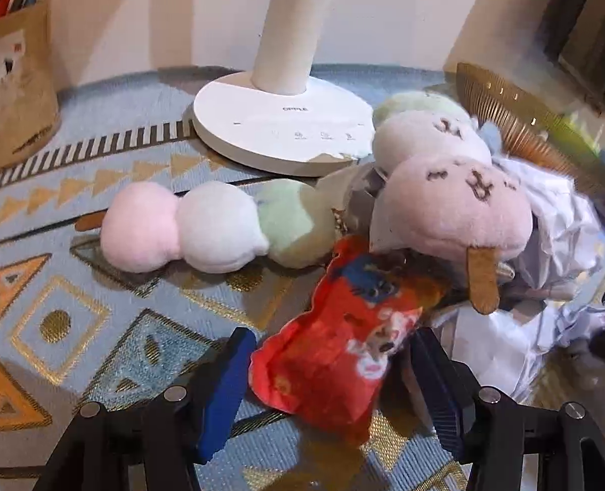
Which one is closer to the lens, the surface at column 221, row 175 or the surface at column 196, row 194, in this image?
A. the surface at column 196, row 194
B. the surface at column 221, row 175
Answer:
A
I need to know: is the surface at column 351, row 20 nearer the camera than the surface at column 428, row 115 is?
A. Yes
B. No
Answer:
B
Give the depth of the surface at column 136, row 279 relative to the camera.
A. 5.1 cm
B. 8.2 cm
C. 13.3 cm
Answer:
C
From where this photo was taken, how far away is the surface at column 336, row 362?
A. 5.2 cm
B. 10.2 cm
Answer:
B
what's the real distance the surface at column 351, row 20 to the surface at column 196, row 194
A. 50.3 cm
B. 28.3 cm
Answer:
B
